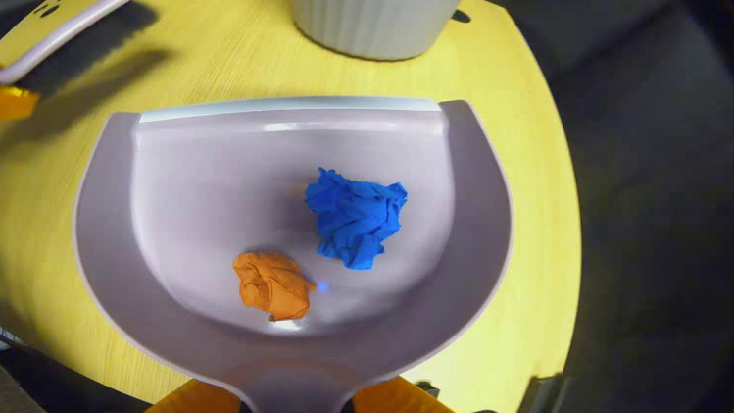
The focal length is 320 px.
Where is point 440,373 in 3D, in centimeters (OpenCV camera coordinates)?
(6.0, 13.1, 19.2)

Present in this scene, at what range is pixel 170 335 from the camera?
0.107m

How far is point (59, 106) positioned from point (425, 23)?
0.380 m

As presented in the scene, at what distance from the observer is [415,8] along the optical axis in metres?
0.211

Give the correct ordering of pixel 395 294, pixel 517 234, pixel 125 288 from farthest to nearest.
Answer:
pixel 517 234, pixel 395 294, pixel 125 288

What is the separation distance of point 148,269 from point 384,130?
6.28 inches

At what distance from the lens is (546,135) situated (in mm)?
283

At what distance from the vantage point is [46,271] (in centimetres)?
14.8

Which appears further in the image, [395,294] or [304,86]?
[304,86]

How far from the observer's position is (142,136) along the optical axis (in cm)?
15.2

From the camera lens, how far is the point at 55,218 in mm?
163

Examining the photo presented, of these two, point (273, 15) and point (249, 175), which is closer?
point (249, 175)

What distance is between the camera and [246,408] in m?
0.081

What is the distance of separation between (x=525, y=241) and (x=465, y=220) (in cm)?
11.0

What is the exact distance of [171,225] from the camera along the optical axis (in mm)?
147

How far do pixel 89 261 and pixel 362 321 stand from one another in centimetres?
13.7

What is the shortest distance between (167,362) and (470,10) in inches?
20.16

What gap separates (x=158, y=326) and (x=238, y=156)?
0.363 ft

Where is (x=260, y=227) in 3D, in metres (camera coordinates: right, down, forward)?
(-0.056, 0.012, 0.157)

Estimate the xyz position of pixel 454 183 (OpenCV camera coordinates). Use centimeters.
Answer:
(5.1, -1.5, 17.8)

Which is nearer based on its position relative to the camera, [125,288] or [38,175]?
[125,288]

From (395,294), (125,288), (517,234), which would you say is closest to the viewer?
(125,288)

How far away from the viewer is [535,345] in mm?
212
